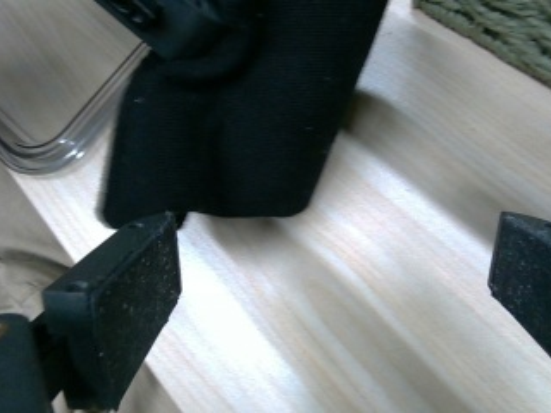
**Of the spot at pixel (x=386, y=362) and the spot at pixel (x=281, y=219), which has the smaller depth?
[a] the spot at pixel (x=281, y=219)
[b] the spot at pixel (x=386, y=362)**
b

**distance from camera to the spot at pixel (x=529, y=376)?
[a] 0.023 m
[b] 0.065 m
[c] 0.039 m
[d] 0.111 m**
d

**i need the depth for the spot at pixel (x=453, y=191)
[a] 0.202 m
[b] 0.311 m
[c] 0.481 m
[d] 0.131 m**
d

**Order the spot at pixel (x=107, y=30) and the spot at pixel (x=276, y=131) by distance to the camera: which is closest?
[a] the spot at pixel (x=107, y=30)
[b] the spot at pixel (x=276, y=131)**
b

**Given 0.1 m, is the spot at pixel (x=97, y=267) nearer the camera than that?
[a] Yes
[b] No**
a

**If I drew a straight line from the spot at pixel (x=529, y=376) to the spot at pixel (x=453, y=191), how long would it be?
[a] 0.063 m
[b] 0.040 m**
a

